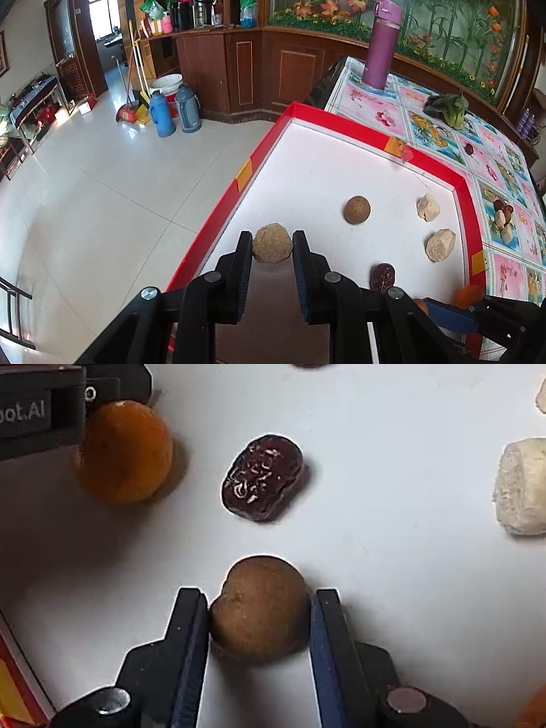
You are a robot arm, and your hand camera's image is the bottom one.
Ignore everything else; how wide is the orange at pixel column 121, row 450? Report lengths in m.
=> approx. 0.030 m
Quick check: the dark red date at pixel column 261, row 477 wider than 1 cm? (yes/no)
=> yes
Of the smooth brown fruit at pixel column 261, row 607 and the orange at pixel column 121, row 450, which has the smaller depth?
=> the smooth brown fruit
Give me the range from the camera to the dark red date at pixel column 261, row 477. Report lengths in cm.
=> approx. 14.1 cm
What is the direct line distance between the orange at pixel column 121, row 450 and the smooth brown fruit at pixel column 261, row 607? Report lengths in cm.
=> approx. 6.4 cm
